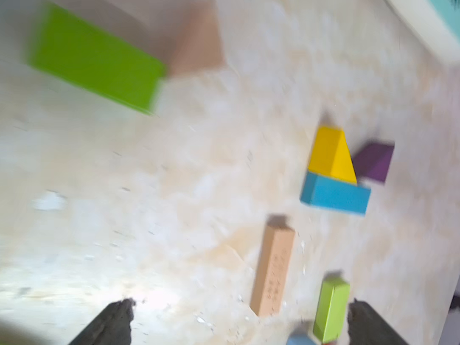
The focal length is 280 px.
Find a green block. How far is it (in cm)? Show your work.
Pixel: (76, 51)
Edges: (87, 89), (110, 34)
Size in the image = √((110 − 87)² + (89 − 34)²) = 60 px
True size ≈ 2.8 cm
Distance = focal length × true size ÷ size in the image = 280 × 2.8 ÷ 60 = 13.1 cm
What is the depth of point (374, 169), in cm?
28.7
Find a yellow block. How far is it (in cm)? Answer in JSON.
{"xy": [331, 162], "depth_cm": 25.5}
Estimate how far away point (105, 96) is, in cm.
14.9
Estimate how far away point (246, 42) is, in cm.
21.8
